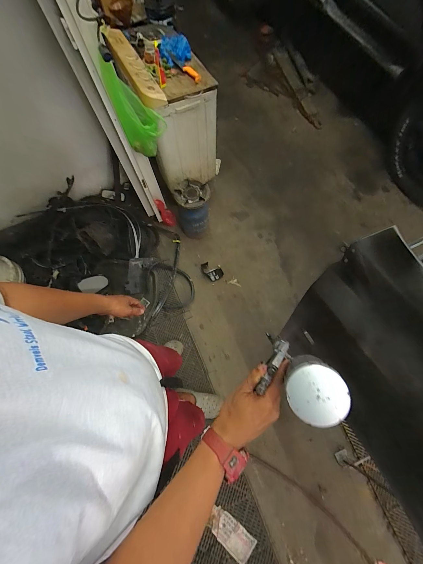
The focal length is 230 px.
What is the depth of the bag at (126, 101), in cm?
103.5
